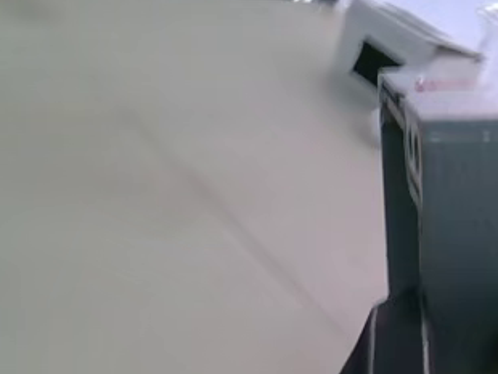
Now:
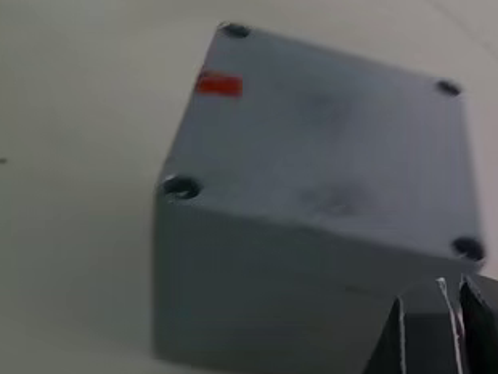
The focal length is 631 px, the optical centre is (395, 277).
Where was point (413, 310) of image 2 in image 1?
on the gripper
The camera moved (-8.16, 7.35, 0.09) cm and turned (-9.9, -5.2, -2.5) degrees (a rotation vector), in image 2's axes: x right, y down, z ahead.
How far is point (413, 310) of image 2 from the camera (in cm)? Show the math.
Match in image 1: it moves with the camera, so can't triangulate
Depth by eye: about 8.0 cm
